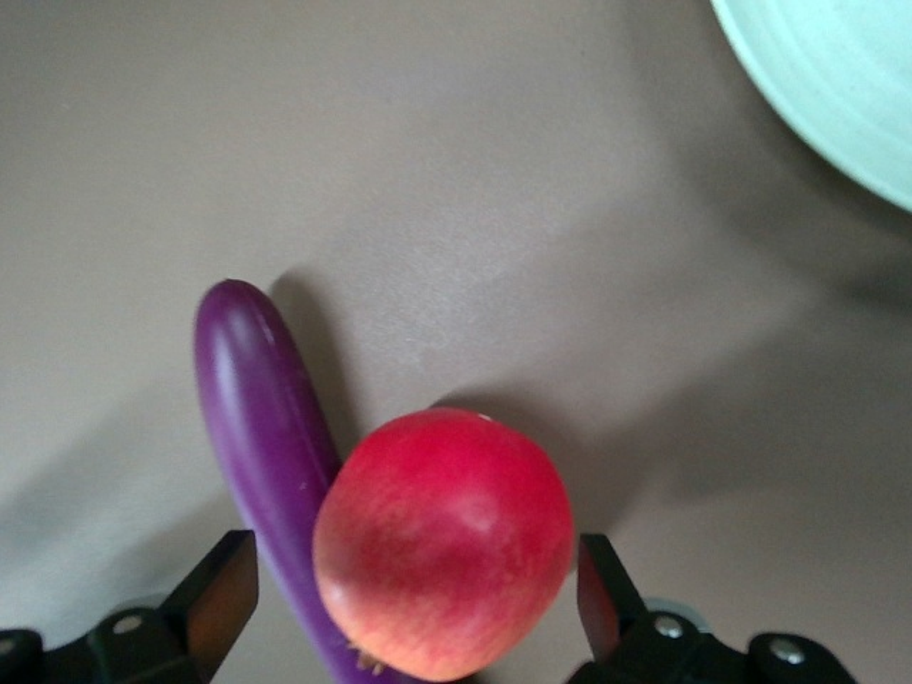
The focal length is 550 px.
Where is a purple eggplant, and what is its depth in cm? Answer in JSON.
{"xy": [267, 428], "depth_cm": 18.1}
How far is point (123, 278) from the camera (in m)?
0.241
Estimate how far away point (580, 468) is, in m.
0.198
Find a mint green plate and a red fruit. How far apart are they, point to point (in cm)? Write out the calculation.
Mint green plate: at (828, 60), depth ≈ 15.2 cm
Red fruit: at (445, 530), depth ≈ 14.5 cm
Gap across the image ≈ 16.6 cm
Depth gap = 15.2 - 14.5 = 0.7 cm
Distance = √(gap across the image² + depth gap²) = √(16.6² + 0.7²) = 16.6 cm
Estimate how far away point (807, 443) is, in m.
0.177
